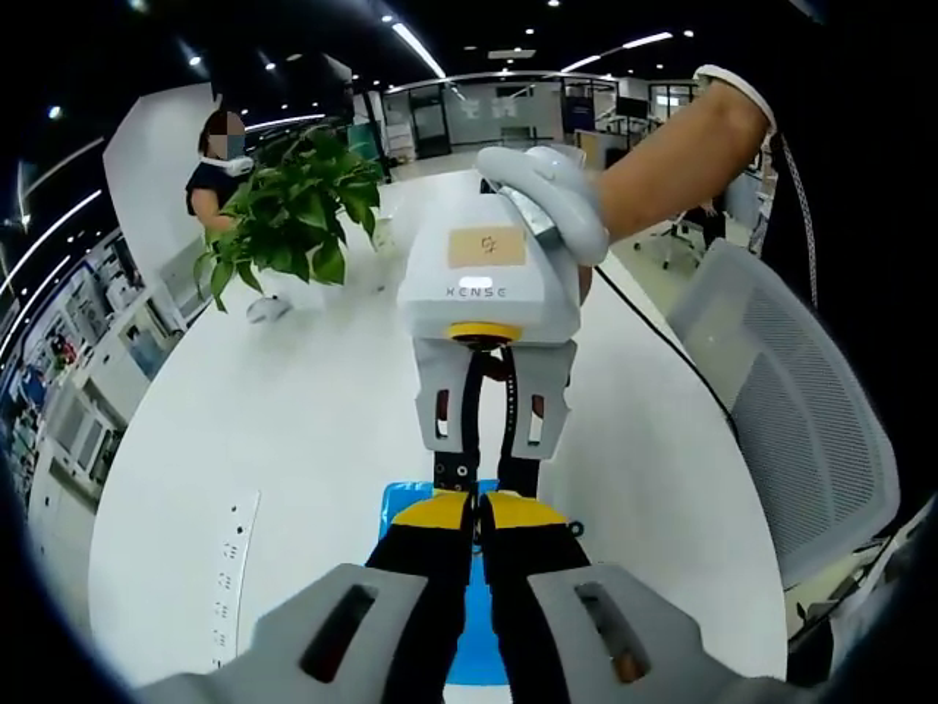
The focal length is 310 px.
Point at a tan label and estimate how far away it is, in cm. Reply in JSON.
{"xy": [474, 245], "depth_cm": 9.7}
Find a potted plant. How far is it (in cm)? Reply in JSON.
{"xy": [308, 176], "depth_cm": 41.0}
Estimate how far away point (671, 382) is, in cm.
33.7
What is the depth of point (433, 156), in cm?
558.6
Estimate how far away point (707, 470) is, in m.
0.245
